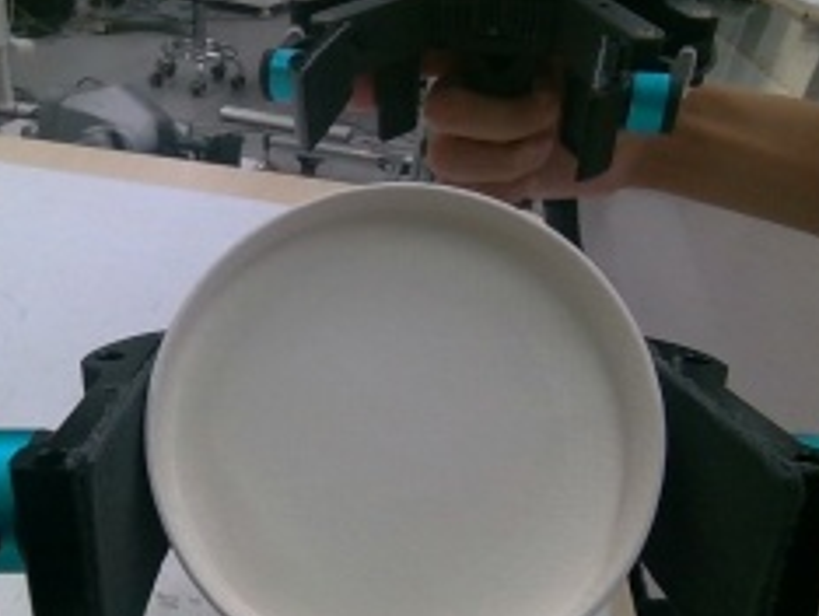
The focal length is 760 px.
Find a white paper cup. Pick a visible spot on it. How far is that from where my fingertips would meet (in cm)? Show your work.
Where the fingertips would meet: pixel (390, 431), depth ≈ 11.4 cm
White paper cup: pixel (404, 428), depth ≈ 9.0 cm
Forward = object depth - fingertip depth = 9.0 - 11.4 = -2.4 cm
Right of the fingertips ≈ 0.0 cm
Down from the fingertips ≈ -0.2 cm
Total distance = √(forward² + right² + down²) = √((-2.4)² + 0.0² + (-0.2)²) = 2.4 cm
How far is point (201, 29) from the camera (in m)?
3.50
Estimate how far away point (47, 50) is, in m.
3.26
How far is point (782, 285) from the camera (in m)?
2.07
